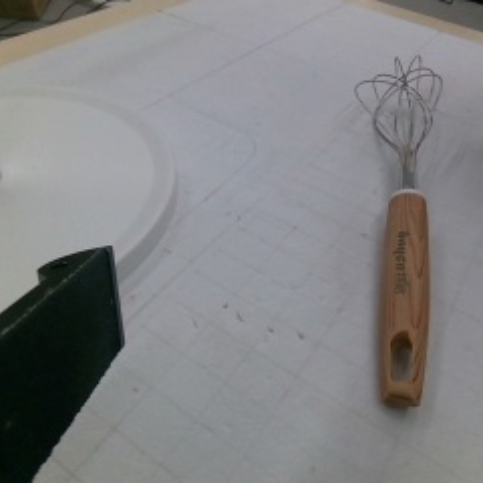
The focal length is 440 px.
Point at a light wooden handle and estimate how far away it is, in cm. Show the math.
Position in the image: (405, 288)
Endpoints: (383, 297), (427, 298)
Size in pixels = sqrt((427 - 383)**2 + (298 - 297)**2) = 44 px
Real size ~ 2.0 cm
Distance from the camera = focal length * real size / size in pixels = 440 * 2.0 / 44 = 20.0 cm
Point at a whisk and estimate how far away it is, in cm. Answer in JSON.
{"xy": [399, 95], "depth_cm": 39.0}
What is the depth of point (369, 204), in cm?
27.8
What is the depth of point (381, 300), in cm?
21.1
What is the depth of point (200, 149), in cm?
30.1
